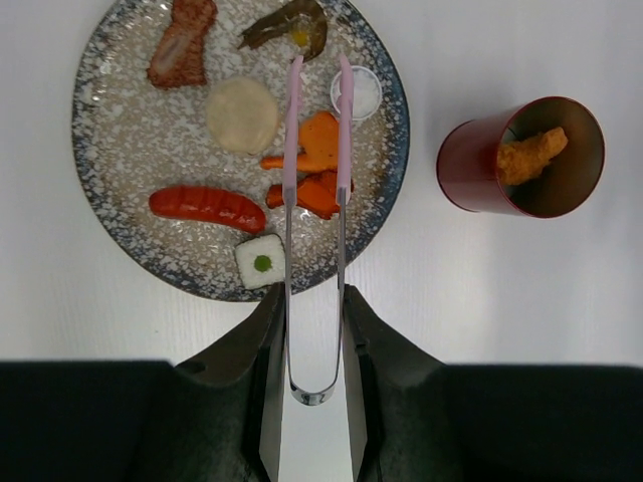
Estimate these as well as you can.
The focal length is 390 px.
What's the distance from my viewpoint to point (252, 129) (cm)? 29.6 cm
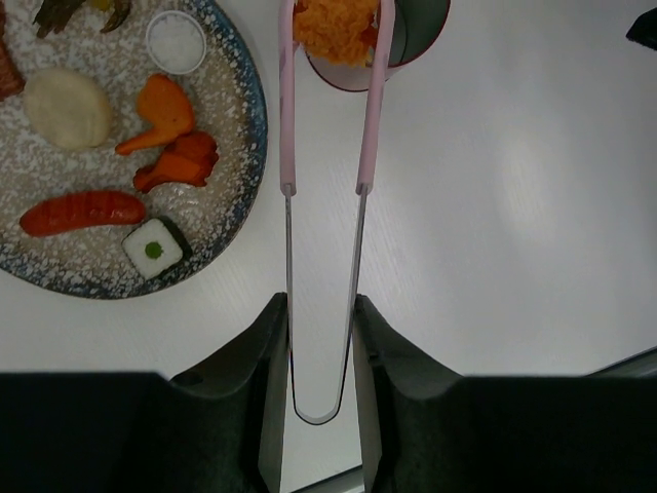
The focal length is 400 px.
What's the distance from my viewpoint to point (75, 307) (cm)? 35.8 cm
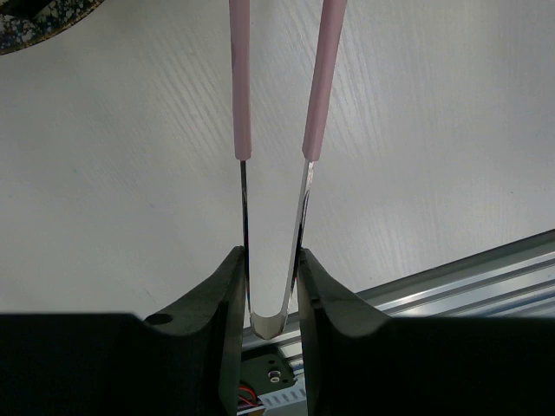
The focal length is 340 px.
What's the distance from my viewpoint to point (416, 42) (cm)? 19.4 cm
